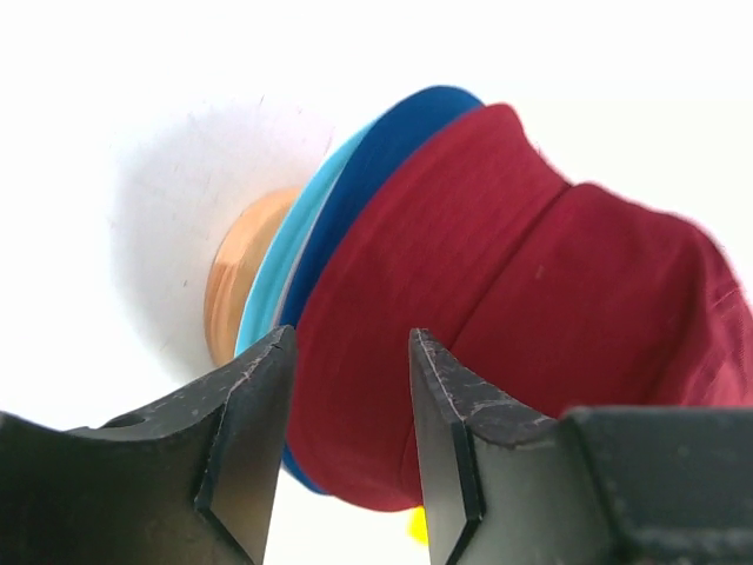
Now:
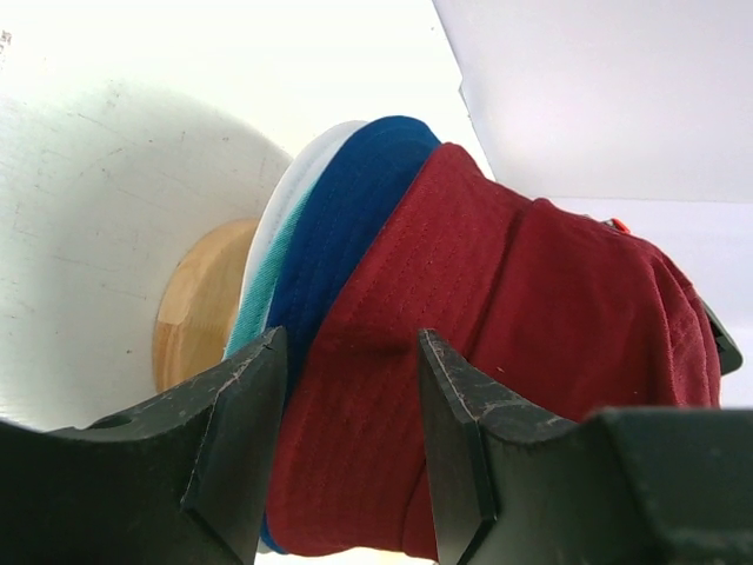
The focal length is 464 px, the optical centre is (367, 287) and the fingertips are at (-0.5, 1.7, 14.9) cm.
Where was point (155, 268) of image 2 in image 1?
[220, 212]
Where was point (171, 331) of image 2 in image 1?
[225, 271]
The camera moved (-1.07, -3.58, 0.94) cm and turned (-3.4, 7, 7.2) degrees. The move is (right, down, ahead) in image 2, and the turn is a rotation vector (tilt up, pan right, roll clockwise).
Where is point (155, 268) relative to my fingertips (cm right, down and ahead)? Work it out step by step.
Match in image 1: (220, 212)
Lens distortion: small
Without the rotation = (220, 212) rotated by (3.4, -7, -7.2) degrees = (142, 203)
Shift in y = 203 - 268 = -65 px
Pixels from centre = 203 - 287 = -84 px
Depth = (focal length * move down - pixels from centre * move ahead) / shift = (464 * (-3.58) - (-84) * 0.94) / (-65) = (-1661.12 - (-78.96)) / (-65) = -1582.16 / (-65) = 24.3 cm
Right of the camera = (x - centre x) * depth / focal length = (155 - 367) * 24.3 / 464 = -11.1 cm
Down from the camera = (y - centre y) * depth / focal length = (268 - 287) * 24.3 / 464 = -1.0 cm
Offset = (right, down, depth) - fingertips = (-11.1, -1.0, 24.3) - (-0.5, 1.7, 14.9) = (-10.6, -2.7, 9.4) cm
Is that point where the fingertips would close? no
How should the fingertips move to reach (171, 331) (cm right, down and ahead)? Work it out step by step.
Match in image 1: (225, 271)
Lens distortion: small
Without the rotation = (225, 271) rotated by (3.4, -7, -7.2) degrees = (157, 265)
Shift in y = 265 - 331 = -66 px
Pixels from centre = 265 - 287 = -22 px
Depth = (focal length * move down - pixels from centre * move ahead) / shift = (464 * (-3.58) - (-22) * 0.94) / (-66) = (-1661.12 - (-20.68)) / (-66) = -1640.44 / (-66) = 24.9 cm
Right of the camera = (x - centre x) * depth / focal length = (171 - 367) * 24.9 / 464 = -10.5 cm
Down from the camera = (y - centre y) * depth / focal length = (331 - 287) * 24.9 / 464 = 2.4 cm
Offset = (right, down, depth) - fingertips = (-10.5, 2.4, 24.9) - (-0.5, 1.7, 14.9) = (-10.0, 0.7, 10.0) cm
Is that point where the fingertips would close? no
